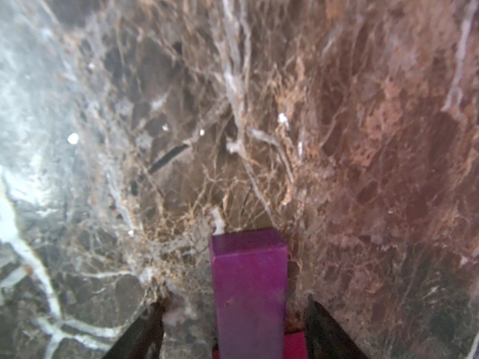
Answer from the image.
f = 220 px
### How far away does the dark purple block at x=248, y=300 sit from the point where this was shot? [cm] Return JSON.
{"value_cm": 8.5}

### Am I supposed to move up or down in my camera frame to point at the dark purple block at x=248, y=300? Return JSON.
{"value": "up"}

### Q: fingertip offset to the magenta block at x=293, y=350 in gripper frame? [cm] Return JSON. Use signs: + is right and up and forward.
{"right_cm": 2.9, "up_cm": -2.5, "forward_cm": -0.1}

